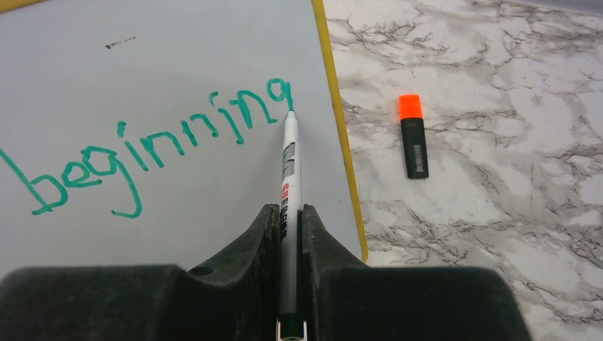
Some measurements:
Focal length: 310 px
width of the black highlighter located at (413, 138)? 2.6 centimeters.
From where this photo was taken, how far away is the white marker located at (289, 153)? 16.8 centimeters.
How long is the black highlighter located at (413, 138) from one end to the other? 10.7 centimeters.
camera to the black highlighter located at (413, 138) distance pls 36.4 centimeters.
